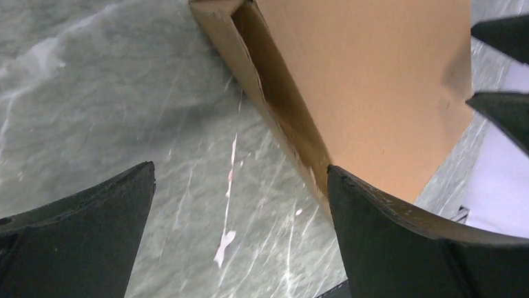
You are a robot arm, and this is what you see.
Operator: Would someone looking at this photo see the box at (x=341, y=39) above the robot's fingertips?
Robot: Yes.
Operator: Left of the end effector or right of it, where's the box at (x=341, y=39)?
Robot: Right.
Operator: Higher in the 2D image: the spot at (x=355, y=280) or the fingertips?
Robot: The fingertips.
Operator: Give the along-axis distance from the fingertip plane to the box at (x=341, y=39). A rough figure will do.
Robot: ~6 centimetres.
